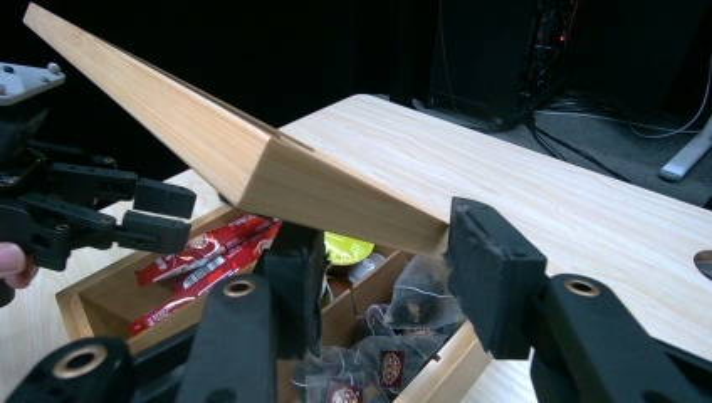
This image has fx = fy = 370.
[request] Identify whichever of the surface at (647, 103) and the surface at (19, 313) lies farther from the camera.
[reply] It would be the surface at (647, 103).
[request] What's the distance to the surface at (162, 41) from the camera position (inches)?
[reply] It's 38.5 inches away.
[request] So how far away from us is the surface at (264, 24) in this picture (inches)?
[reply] I'd say 46.3 inches.
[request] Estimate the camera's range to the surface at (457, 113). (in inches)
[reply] I'd estimate 70.3 inches.
